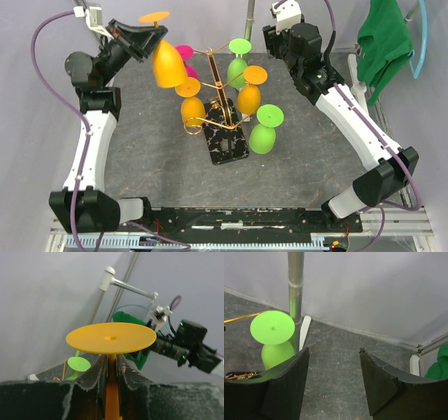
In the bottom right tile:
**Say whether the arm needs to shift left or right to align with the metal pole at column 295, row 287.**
left

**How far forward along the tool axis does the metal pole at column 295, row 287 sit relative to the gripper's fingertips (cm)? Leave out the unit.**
10.0

